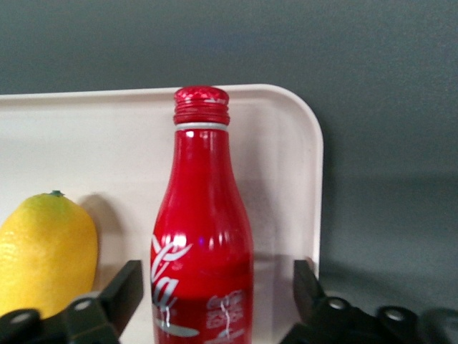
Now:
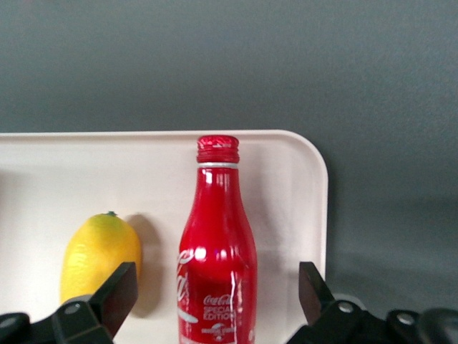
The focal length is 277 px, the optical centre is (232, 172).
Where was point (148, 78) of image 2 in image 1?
[101, 26]
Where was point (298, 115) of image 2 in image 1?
[287, 67]
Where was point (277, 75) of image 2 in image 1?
[260, 18]
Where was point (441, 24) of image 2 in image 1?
out of view
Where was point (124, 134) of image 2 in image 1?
[72, 95]
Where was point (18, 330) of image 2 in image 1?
on the gripper
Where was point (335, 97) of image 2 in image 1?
[331, 43]
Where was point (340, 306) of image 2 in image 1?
on the gripper
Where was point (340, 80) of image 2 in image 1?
[339, 22]
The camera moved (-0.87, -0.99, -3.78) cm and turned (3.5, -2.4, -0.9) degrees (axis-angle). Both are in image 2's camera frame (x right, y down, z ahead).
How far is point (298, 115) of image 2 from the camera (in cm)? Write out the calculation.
In image 1: (287, 67)
Lens distortion: small
Corrected for the turn = (287, 67) rotated by (-3.5, 2.4, 0.9) degrees = (299, 86)
Disparity in y = 86 - 115 = -29 px
Pixels from centre = 86 - 172 = -86 px
Depth = (focal length * move down - pixels from centre * move ahead) / disparity = (277 * (-0.99) - (-86) * (-3.78)) / (-29) = (-274.23 - 325.08) / (-29) = -599.31 / (-29) = 20.7 cm
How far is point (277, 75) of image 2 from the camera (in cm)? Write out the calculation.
In image 1: (260, 18)
Lens distortion: small
Corrected for the turn = (260, 18) rotated by (-3.5, 2.4, 0.9) degrees = (273, 39)
Disparity in y = 39 - 75 = -36 px
Pixels from centre = 39 - 172 = -133 px
Depth = (focal length * move down - pixels from centre * move ahead) / disparity = (277 * (-0.99) - (-133) * (-3.78)) / (-36) = (-274.23 - 502.74) / (-36) = -776.97 / (-36) = 21.6 cm
